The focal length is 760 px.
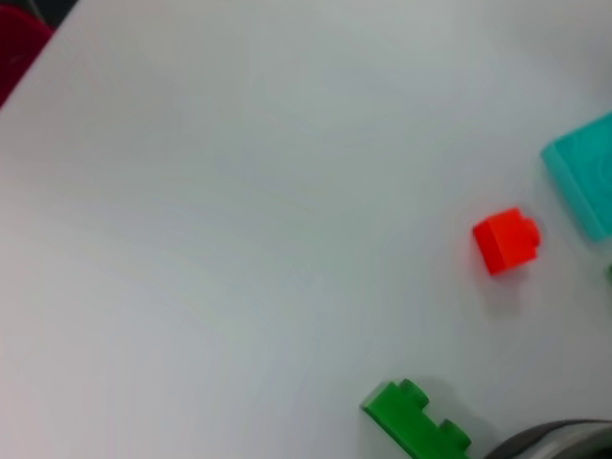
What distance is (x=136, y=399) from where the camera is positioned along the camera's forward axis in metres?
0.208

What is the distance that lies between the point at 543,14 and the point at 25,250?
172mm

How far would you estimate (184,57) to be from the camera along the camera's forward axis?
0.230 metres

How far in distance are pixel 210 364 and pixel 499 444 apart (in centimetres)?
8.4

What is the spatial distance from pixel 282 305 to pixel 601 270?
3.76 inches

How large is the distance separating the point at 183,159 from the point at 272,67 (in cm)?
3.9

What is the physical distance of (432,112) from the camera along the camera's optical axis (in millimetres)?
232

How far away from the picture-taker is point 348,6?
9.37 inches

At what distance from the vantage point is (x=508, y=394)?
0.707ft

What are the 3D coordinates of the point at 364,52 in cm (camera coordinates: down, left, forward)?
(-5.5, -1.8, 23.5)

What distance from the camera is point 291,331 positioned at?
215mm

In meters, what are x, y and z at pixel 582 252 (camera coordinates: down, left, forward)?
(0.007, -0.083, 0.226)

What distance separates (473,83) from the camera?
236 mm

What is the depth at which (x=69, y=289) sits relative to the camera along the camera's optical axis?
0.213 meters

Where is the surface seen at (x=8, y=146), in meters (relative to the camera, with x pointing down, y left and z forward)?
(-0.024, 0.085, 0.221)

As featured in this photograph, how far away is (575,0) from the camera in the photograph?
244 mm

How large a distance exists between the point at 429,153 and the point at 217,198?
65mm

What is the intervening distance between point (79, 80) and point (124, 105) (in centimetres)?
1.5
